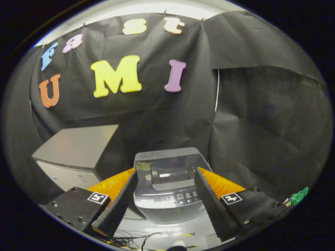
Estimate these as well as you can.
When point <260, 123> and point <161, 140> are compared by distance to the camera, the closer is point <260, 123>.
The depth offset of point <208, 138> relative to point <99, 76> is 377 millimeters.
Point <189, 58> lies at roughly 581 millimeters from the camera.
The depth of point <261, 126> is 432 millimeters.
The estimated depth of point <88, 73> from the camera is 480 millimeters.
The distance separating point <260, 123> and point <261, 126> is roughly 16 millimeters.
